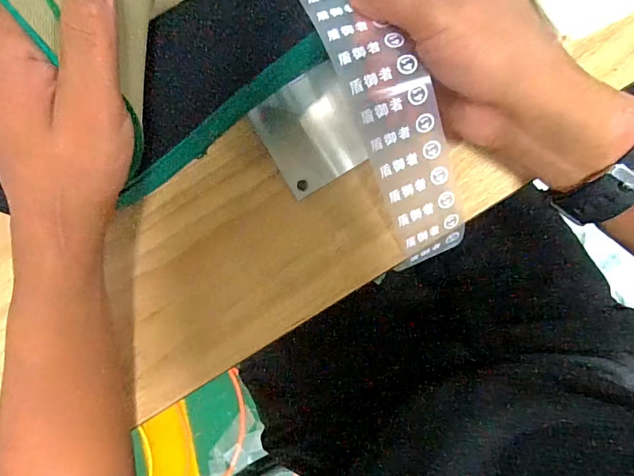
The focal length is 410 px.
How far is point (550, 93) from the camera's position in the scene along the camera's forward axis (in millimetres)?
183

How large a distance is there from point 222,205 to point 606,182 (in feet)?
0.725

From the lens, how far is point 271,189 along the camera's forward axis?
27.6 centimetres

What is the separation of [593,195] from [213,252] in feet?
0.743

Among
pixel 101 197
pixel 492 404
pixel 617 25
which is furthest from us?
pixel 492 404

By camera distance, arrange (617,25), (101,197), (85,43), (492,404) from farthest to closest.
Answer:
1. (492,404)
2. (617,25)
3. (101,197)
4. (85,43)

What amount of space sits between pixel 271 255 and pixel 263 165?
0.200 feet

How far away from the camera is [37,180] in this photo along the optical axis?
0.179 meters

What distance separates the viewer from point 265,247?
0.913 feet

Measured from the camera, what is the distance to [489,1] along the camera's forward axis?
18.5cm

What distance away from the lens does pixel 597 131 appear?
18.5cm

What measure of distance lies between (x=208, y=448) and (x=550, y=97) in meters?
1.083

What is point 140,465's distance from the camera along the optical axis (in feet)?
3.343

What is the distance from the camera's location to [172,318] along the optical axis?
0.279 metres

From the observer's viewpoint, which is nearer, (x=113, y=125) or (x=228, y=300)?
(x=113, y=125)

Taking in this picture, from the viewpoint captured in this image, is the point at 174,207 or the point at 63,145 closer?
the point at 63,145

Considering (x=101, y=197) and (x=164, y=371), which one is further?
(x=164, y=371)

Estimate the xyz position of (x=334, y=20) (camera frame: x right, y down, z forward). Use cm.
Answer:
(1.0, -11.8, 22.3)

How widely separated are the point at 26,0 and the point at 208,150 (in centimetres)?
12.6

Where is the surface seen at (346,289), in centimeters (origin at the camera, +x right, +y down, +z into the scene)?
(1.9, 3.3, 26.6)

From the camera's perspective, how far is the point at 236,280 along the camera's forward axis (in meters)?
0.280

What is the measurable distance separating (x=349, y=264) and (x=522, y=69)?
144 mm

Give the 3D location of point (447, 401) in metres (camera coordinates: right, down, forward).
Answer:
(0.129, 0.161, 0.404)
